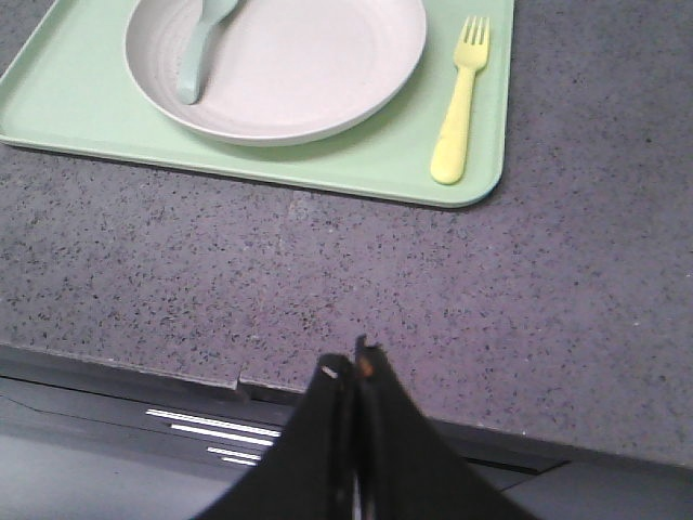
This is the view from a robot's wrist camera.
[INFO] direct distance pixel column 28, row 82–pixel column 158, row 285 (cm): 21.6
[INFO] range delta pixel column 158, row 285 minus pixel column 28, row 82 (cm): -8.5
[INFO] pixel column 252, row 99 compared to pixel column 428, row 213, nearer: pixel column 428, row 213
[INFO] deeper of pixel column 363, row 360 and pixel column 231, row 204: pixel column 231, row 204
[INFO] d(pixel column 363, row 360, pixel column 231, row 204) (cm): 26.8
